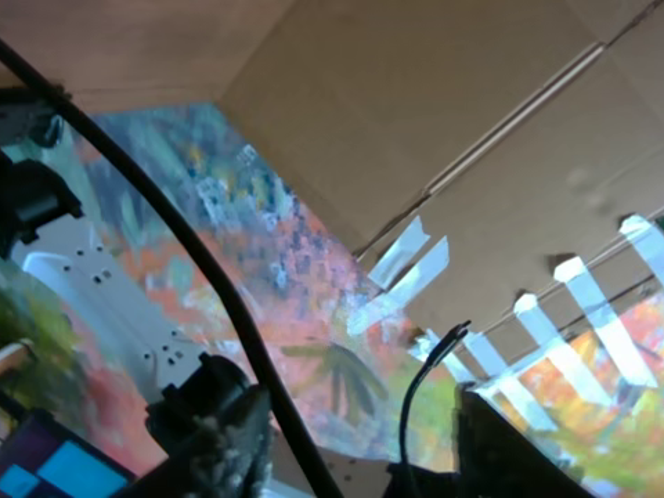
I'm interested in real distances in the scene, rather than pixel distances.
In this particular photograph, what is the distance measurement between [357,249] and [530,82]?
47.6cm

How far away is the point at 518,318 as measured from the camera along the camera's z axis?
3.063ft

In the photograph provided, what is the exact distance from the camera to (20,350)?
1.433 meters

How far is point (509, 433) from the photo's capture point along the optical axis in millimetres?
69

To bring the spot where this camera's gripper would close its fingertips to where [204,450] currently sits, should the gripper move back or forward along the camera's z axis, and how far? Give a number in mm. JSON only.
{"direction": "back", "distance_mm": 28}

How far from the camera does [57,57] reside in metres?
0.531

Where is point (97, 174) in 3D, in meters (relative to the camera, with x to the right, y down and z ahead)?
(-0.581, -0.185, 1.166)

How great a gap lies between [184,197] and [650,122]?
0.974 meters

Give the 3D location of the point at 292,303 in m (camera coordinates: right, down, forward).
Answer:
(-0.094, 0.134, 1.116)

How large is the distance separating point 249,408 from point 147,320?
1.311ft

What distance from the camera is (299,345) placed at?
1159 mm

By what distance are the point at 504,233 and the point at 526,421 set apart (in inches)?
18.89

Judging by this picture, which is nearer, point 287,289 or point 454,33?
point 454,33

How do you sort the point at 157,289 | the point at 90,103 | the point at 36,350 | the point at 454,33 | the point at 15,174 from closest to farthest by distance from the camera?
the point at 15,174
the point at 90,103
the point at 454,33
the point at 157,289
the point at 36,350

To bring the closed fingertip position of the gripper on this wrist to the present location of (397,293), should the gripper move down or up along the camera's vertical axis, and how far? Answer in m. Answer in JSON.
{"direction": "down", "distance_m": 0.067}

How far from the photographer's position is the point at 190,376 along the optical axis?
44.3 cm

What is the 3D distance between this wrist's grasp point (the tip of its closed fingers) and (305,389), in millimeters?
1168

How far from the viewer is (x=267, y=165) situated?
0.991m

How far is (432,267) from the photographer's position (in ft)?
3.135

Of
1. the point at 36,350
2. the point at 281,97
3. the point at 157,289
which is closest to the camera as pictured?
the point at 281,97

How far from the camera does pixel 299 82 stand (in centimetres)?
89.3

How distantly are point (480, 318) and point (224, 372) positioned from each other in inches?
26.18

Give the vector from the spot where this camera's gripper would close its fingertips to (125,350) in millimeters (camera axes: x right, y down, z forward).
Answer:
(-194, 59, 328)

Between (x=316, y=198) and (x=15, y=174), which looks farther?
(x=316, y=198)

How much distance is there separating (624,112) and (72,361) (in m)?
1.584

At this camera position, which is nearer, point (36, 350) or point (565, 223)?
point (565, 223)

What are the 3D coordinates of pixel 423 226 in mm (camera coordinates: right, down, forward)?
(193, -47, 925)
